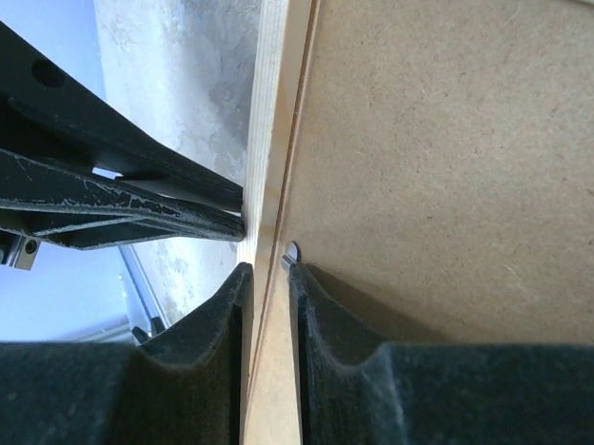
Input: Checking: how far is point x=338, y=271 from my camera right now in millimetres? Leave out the unit.
Output: 132
Input: Report the point-to-point distance between point x=249, y=236 and point x=572, y=188. In millimetres, please. Leave out the unit.
Output: 111
Input: what is distance of point x=424, y=354 to the camera
In millimetres, please. Leave out the unit.
Output: 34
Input: Camera-to-point x=66, y=223 range in millimetres? Leave out the unit.
Output: 150
Input: At what distance from the camera does point x=572, y=188 appear in millimetres? Leave out the unit.
Output: 71
Input: Which object, point x=501, y=204 or point x=249, y=236, has more distance to the camera?
Output: point x=249, y=236
Input: Tell me how far into the scene point x=237, y=97 sits, measured from the camera. In millimetres, please. Leave out the unit.
Output: 182
Input: Could you tell me how far apart point x=237, y=97 and point x=338, y=271 really are in millimetres? Leave out the unit.
Output: 95
